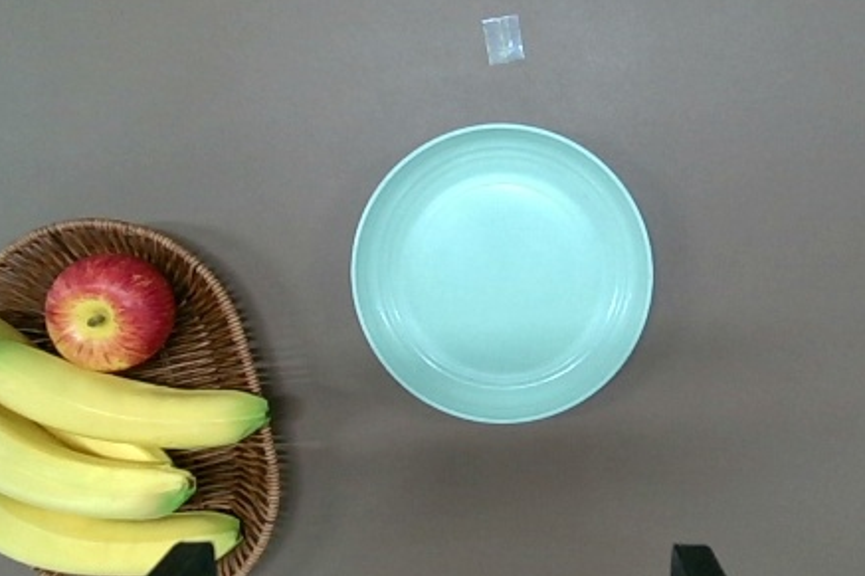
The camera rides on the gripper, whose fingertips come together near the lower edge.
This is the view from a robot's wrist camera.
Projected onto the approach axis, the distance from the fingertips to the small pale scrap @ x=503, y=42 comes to 35.8 centimetres.
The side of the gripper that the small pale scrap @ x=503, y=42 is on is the right.
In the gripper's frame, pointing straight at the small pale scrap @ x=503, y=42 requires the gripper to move up.
